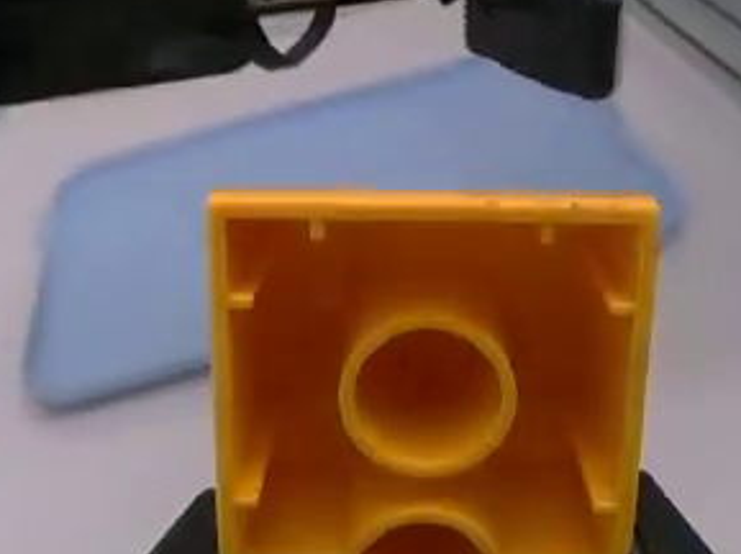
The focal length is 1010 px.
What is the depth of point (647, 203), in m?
0.070
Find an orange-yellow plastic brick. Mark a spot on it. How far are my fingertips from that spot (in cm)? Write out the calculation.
Where the fingertips would meet: at (403, 542), depth ~ 9.5 cm
Orange-yellow plastic brick: at (432, 360), depth ~ 7.9 cm
Ahead = object depth - fingertip depth = 7.9 - 9.5 = -1.6 cm
Right of the fingertips ~ 0.2 cm
Down from the fingertips ~ -2.0 cm
Distance = sqrt(ahead**2 + right**2 + down**2) = sqrt((-1.6)**2 + 0.2**2 + (-2.0)**2) = 2.6 cm
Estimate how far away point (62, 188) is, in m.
0.744
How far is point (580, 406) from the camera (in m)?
0.077
